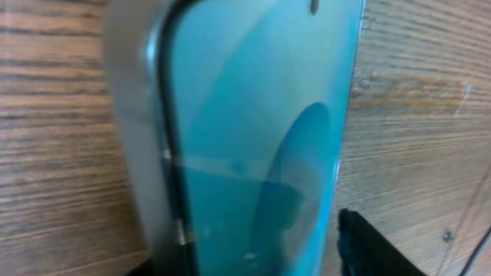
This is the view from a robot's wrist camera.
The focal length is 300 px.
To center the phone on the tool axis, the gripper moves 0.9 centimeters to the left and 6.0 centimeters up.
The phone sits 5.8 centimeters from the camera.
